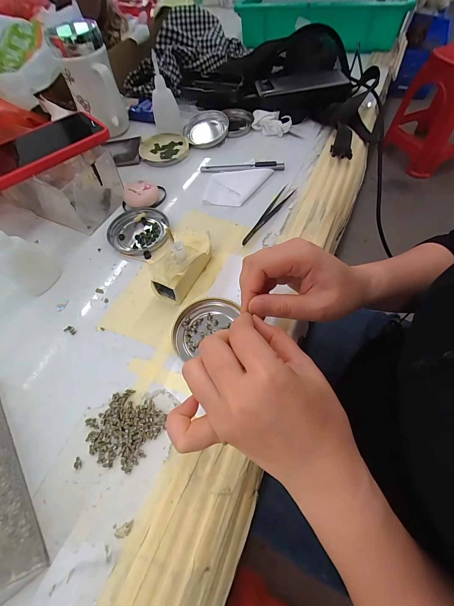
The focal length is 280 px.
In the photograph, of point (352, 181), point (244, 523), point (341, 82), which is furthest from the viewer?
point (341, 82)

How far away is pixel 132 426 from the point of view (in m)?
0.242

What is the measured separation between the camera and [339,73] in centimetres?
50.4

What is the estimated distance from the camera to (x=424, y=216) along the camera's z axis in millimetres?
1686

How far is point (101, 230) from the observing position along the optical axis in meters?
0.376

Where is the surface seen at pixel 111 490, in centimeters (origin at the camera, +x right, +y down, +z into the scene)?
(-9.3, 15.0, 22.5)

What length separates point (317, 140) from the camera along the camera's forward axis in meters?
0.460

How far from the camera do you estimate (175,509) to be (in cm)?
20.9

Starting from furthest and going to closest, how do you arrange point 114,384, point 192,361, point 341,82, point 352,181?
point 341,82, point 352,181, point 114,384, point 192,361

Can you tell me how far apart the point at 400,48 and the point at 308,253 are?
0.754 m

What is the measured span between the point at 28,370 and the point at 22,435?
0.203 feet

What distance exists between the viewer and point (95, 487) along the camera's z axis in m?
0.227

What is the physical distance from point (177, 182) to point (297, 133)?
226 millimetres

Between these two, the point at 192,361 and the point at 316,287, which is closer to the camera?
the point at 192,361

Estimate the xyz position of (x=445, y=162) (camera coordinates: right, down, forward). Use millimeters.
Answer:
(1220, -783, 1563)

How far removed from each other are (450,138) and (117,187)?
1826 millimetres

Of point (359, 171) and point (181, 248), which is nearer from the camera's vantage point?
point (181, 248)

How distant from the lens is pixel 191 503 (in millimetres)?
211

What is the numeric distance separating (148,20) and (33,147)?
0.424m

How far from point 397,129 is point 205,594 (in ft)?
6.873

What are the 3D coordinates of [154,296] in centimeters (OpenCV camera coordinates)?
(-8.2, -0.8, 31.7)

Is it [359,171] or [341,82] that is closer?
[359,171]

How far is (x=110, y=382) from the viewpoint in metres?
0.270
